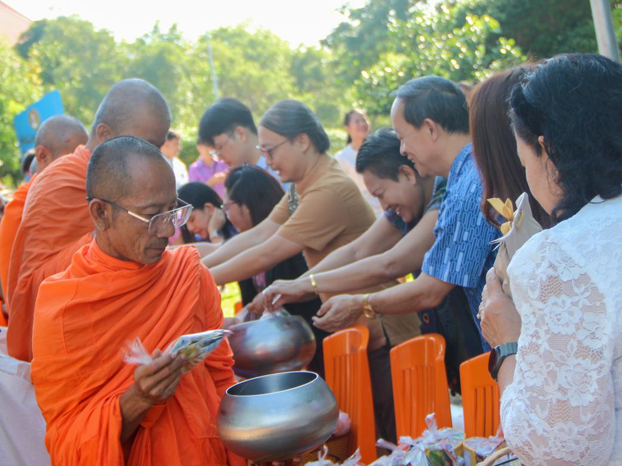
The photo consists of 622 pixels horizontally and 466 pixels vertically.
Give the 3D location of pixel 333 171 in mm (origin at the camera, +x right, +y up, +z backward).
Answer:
(136, 364, -4225)

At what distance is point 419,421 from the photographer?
291 centimetres

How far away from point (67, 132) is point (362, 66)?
26.5 meters

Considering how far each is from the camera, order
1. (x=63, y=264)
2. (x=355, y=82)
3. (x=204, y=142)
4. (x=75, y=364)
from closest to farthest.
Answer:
(x=75, y=364) < (x=63, y=264) < (x=204, y=142) < (x=355, y=82)

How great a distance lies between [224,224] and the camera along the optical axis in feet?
17.5

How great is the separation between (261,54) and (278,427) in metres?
52.7

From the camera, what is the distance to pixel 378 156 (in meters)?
3.60

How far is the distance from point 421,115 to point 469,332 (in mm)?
969

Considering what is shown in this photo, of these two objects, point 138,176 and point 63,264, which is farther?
point 63,264

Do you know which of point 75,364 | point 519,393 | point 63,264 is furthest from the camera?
point 63,264

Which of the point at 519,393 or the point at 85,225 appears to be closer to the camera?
the point at 519,393

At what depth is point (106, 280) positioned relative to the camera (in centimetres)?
242

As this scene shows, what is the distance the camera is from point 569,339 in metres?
1.48

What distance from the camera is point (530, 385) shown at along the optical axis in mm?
1559

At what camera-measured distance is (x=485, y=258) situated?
8.73 feet

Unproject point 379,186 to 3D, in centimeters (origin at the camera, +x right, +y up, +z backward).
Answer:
(35, 23, -360)

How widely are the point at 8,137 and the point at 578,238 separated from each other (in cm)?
2501

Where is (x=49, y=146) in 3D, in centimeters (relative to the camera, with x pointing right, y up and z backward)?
(-170, 57, -460)

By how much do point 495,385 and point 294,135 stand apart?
2.18 m

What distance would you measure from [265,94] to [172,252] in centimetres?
4636

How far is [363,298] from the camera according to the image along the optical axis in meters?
3.31

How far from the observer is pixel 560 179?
161 cm

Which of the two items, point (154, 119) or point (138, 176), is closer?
point (138, 176)
